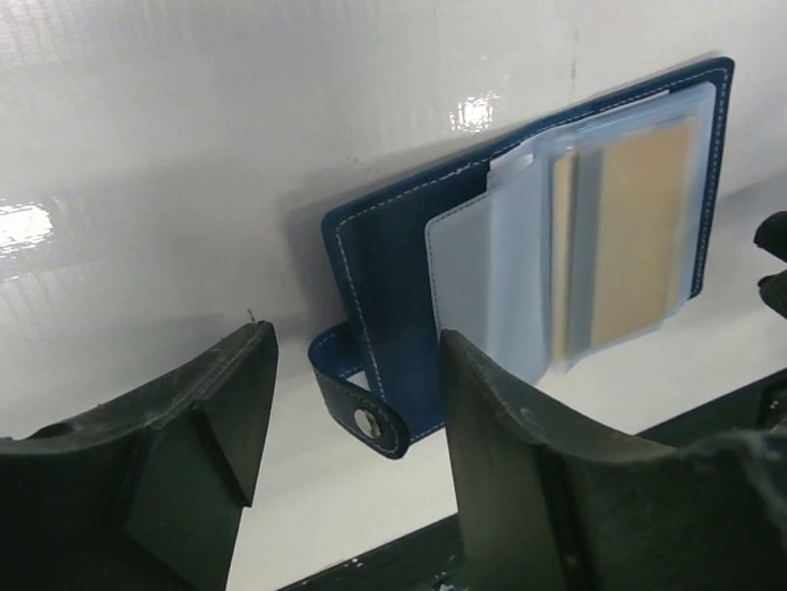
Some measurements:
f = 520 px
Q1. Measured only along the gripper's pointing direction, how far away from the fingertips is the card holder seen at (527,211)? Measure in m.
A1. The card holder seen at (527,211) is 0.044 metres ahead.

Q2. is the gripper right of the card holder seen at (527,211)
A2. No.

